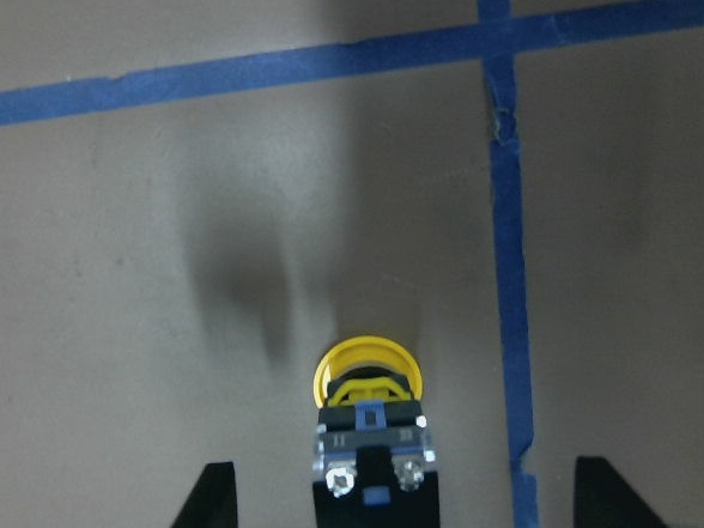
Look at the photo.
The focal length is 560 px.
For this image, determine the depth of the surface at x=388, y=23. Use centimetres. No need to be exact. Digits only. 17
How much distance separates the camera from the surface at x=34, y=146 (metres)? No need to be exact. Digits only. 0.18
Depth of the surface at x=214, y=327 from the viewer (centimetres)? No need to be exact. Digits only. 20
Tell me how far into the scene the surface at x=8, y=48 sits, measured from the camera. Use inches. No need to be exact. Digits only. 7
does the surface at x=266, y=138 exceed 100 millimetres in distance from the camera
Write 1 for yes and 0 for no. 1
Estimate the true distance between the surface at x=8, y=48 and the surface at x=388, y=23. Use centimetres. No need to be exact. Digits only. 12
